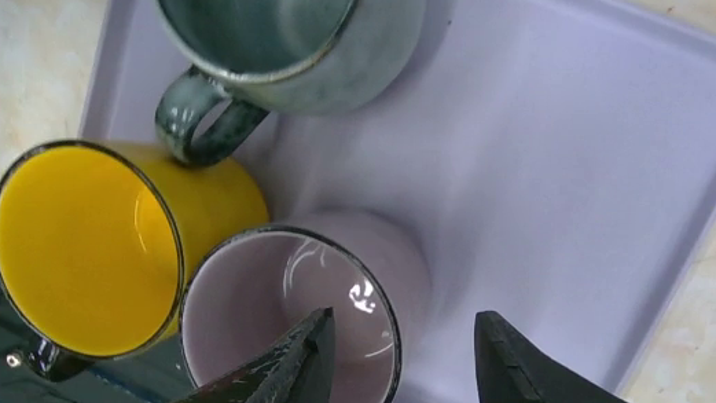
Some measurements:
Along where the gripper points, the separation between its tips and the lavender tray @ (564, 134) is 120 millimetres.
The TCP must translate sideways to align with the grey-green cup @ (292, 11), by 56 millimetres to the left.
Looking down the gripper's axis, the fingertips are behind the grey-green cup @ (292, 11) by 169 millimetres.
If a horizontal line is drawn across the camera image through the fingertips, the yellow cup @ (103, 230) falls above it.
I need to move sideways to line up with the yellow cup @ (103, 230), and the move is 150 millimetres to the left.
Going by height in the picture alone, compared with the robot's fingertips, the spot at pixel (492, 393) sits lower.
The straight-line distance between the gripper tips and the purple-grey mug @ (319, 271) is 132 millimetres.
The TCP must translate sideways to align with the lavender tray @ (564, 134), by 71 millimetres to the right.
